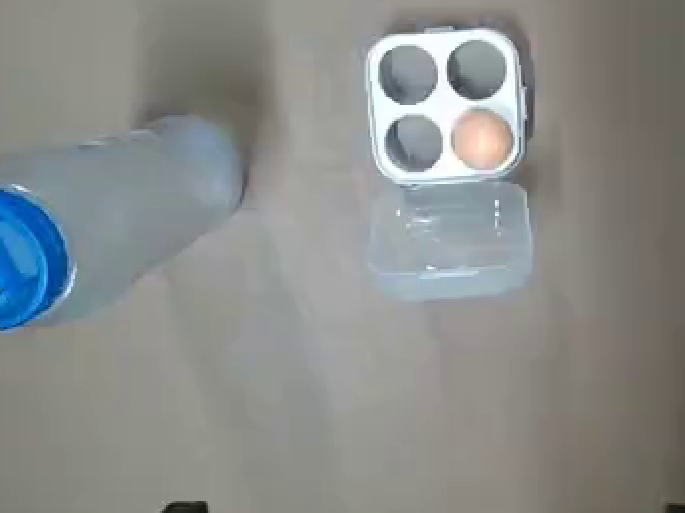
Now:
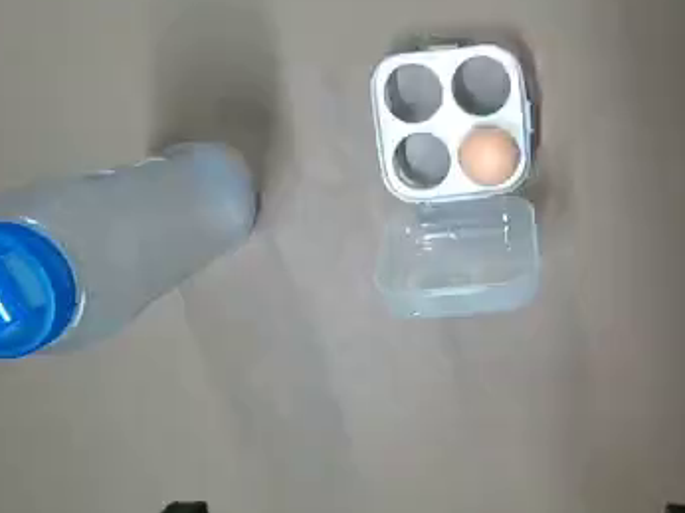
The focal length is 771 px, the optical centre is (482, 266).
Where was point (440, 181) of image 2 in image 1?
[433, 164]
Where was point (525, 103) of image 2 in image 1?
[520, 89]
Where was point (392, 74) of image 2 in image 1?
[387, 55]
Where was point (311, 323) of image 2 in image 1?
[296, 305]
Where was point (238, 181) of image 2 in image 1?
[226, 158]
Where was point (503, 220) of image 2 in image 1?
[495, 205]
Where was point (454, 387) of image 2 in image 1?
[438, 371]
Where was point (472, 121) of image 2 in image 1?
[466, 105]
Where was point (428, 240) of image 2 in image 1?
[420, 223]
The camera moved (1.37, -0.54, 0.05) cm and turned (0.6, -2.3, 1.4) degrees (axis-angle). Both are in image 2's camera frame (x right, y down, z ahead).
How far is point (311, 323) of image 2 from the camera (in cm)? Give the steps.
Same point in image 1: (296, 305)
Lens distortion: small
Corrected for the turn = (296, 305) rotated by (-0.6, 2.3, -1.4) degrees = (329, 317)
Disparity in x = 329 - 311 = 18 px
Pixels from centre = 329 - 482 = -153 px
Depth = (focal length * move right - pixels from centre * move ahead) / disparity = (771 * 1.37 - (-153) * 0.05) / 18 = (1056.27 - (-7.65)) / 18 = 1063.92 / 18 = 59.1 cm
